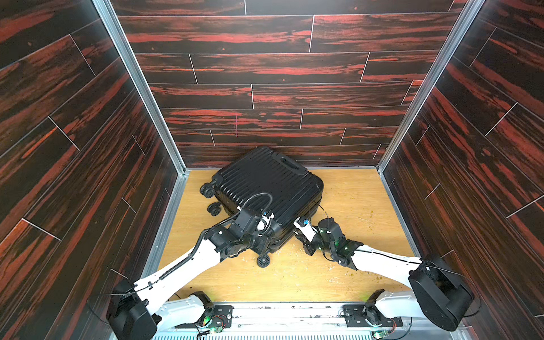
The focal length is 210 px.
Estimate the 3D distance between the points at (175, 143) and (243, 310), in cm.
88.3
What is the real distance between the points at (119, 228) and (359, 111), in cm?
111.3
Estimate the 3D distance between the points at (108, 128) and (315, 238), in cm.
81.9
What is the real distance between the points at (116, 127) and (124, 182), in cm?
20.0
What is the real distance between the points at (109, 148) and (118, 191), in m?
0.158
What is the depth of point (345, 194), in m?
1.114
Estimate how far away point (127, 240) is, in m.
0.805
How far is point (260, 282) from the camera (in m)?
0.834
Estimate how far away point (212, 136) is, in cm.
107.5
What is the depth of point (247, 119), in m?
0.993
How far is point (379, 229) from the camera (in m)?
0.978
